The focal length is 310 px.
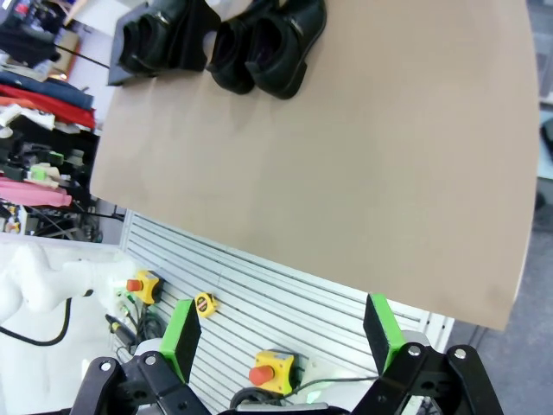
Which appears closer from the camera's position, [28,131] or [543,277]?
[543,277]

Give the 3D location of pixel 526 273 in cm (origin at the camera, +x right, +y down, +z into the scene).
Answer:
(95.8, 22.2, 91.4)

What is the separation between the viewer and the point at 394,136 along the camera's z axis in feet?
1.39

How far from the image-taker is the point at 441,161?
382mm

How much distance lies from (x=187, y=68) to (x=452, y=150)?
1.898 feet

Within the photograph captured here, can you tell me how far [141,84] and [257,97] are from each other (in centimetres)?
50.6

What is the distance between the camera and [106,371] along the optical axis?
0.09 meters

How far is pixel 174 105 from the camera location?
0.73 m

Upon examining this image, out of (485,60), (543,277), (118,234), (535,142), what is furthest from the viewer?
(118,234)

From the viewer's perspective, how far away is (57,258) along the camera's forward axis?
1627 mm

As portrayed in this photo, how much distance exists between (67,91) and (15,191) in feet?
2.18

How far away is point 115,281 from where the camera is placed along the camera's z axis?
881mm

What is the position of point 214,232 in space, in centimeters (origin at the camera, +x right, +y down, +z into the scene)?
(-11.9, 3.2, 59.8)

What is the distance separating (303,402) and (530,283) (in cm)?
98.1

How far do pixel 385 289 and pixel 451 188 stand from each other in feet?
0.53

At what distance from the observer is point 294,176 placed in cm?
51.2

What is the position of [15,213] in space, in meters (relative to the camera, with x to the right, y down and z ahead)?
(-2.559, -0.023, 2.329)

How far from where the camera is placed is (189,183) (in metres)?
0.66

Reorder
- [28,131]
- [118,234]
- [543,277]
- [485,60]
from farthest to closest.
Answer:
[118,234]
[28,131]
[543,277]
[485,60]

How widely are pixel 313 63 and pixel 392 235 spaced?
329 mm

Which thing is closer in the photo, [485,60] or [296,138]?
[485,60]

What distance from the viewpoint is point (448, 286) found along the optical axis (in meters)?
0.36

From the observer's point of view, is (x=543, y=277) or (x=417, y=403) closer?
(x=417, y=403)
